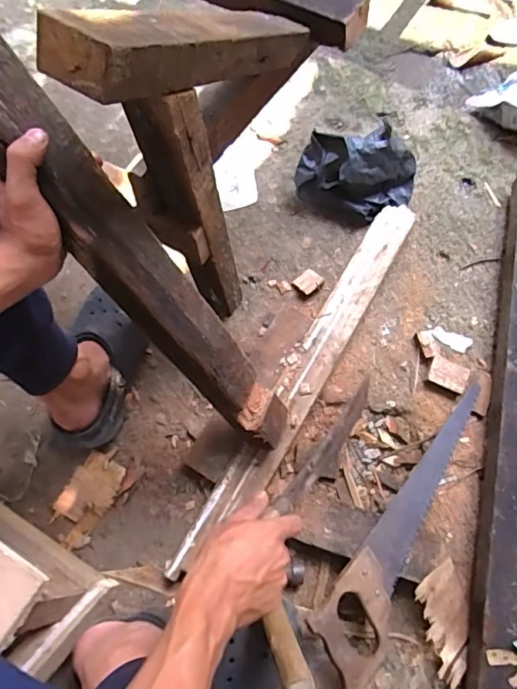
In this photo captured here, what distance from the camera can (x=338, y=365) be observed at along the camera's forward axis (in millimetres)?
766

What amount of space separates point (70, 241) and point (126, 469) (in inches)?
15.74

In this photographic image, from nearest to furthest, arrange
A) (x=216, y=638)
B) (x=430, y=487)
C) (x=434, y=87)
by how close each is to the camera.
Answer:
(x=216, y=638)
(x=430, y=487)
(x=434, y=87)

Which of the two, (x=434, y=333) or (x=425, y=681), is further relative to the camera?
(x=434, y=333)

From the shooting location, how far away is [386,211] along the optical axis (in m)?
0.816

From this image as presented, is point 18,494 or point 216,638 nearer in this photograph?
point 216,638

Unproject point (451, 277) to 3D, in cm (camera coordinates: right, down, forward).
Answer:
(32.1, -11.2, 81.4)

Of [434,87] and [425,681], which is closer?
[425,681]

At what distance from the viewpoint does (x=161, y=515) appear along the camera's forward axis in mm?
732

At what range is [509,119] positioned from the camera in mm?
874

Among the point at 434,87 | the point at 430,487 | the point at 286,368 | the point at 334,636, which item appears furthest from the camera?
the point at 434,87

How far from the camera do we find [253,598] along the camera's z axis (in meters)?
0.441

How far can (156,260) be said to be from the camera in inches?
19.62

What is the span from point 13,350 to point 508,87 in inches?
38.32

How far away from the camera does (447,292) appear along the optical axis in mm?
805

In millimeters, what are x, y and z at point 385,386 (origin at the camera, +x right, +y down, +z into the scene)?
(195, 65, 756)

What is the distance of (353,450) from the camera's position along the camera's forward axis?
2.430ft

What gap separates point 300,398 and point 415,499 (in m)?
0.204

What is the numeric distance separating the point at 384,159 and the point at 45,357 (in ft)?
1.886

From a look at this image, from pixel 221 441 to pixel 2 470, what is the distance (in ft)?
1.127

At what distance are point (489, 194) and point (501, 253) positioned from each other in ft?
0.391

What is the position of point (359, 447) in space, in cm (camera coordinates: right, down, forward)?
(15.2, 15.4, 74.1)

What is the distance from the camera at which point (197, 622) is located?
387 mm
